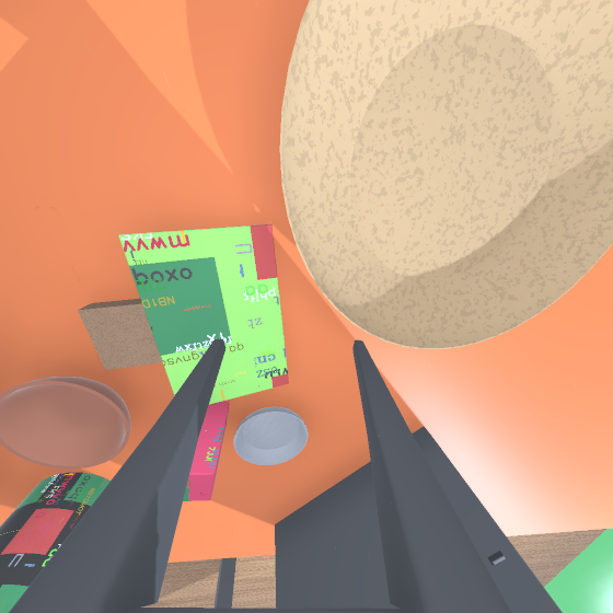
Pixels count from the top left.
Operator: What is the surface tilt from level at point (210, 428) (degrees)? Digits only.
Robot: 90
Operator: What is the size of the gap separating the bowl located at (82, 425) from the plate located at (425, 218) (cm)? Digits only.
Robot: 16.2
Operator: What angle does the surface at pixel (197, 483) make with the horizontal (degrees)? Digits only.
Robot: 0
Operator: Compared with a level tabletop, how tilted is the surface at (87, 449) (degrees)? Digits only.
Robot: 57
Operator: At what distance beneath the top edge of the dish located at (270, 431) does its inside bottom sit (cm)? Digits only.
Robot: 1.1
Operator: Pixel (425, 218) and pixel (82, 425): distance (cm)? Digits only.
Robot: 31.4
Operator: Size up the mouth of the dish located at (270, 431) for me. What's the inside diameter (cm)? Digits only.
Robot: 6.6
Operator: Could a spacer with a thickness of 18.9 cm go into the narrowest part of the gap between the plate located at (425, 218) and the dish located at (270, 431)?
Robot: no
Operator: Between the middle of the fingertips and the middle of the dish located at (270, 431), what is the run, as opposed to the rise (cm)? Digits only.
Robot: 11.7
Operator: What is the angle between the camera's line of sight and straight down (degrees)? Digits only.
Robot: 23
